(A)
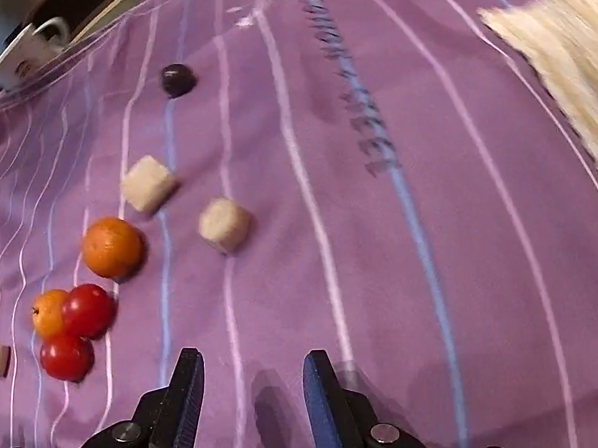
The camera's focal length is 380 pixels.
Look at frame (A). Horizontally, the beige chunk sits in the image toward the left.
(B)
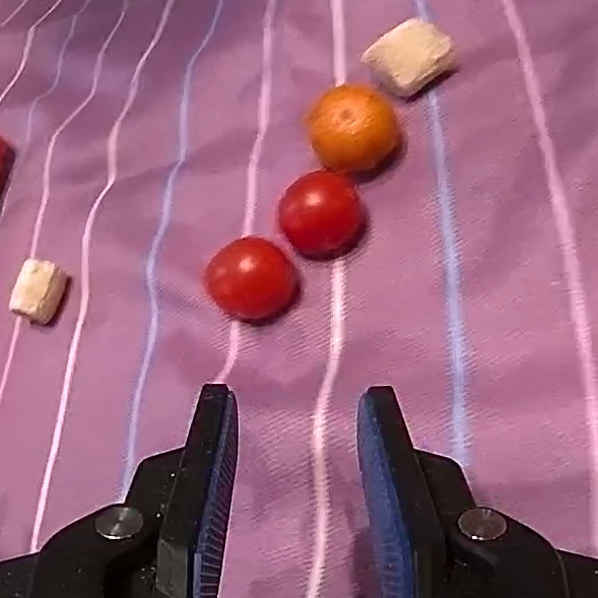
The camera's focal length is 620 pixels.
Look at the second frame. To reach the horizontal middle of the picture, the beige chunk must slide left.
